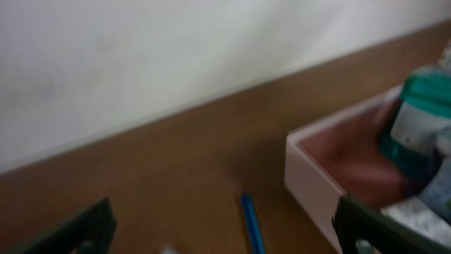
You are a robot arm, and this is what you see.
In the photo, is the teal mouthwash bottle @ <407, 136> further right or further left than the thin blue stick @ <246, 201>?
right
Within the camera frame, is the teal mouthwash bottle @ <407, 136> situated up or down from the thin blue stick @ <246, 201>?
up
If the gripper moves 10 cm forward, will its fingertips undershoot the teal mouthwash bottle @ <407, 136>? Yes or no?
yes
